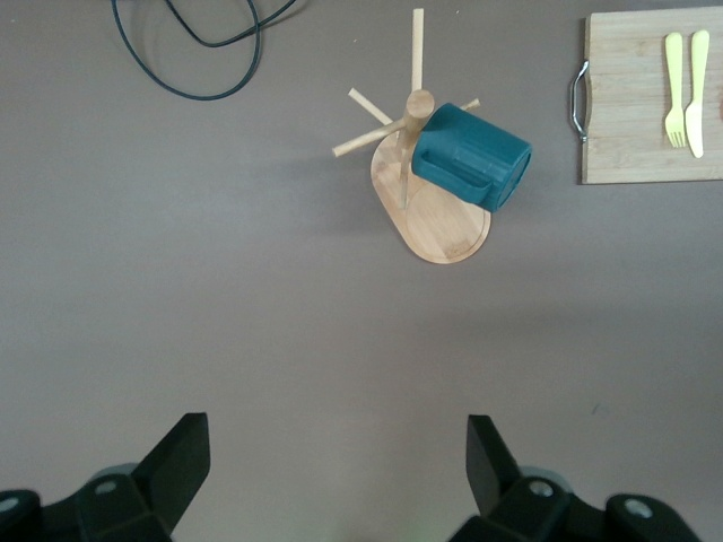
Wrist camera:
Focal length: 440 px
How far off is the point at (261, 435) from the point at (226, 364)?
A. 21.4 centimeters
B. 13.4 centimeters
B. 13.4 centimeters
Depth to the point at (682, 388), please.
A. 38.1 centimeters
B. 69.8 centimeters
B. 69.8 centimeters
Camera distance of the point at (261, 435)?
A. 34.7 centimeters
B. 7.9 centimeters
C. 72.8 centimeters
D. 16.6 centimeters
C. 72.8 centimeters
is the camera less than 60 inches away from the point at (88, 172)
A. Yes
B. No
A. Yes
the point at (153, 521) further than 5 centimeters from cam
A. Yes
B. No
A. Yes
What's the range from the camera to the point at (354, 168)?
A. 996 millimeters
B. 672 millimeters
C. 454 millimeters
B. 672 millimeters
